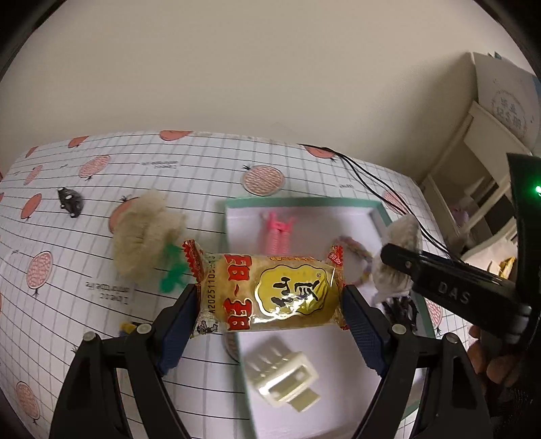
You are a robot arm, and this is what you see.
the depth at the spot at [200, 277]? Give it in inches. about 3.9in
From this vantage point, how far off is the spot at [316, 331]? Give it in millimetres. about 186mm
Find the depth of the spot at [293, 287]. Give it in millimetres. about 101mm
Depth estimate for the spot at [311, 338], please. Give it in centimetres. about 18.1cm
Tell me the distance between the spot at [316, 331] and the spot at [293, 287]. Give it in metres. about 0.115m
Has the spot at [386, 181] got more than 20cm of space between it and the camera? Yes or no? yes
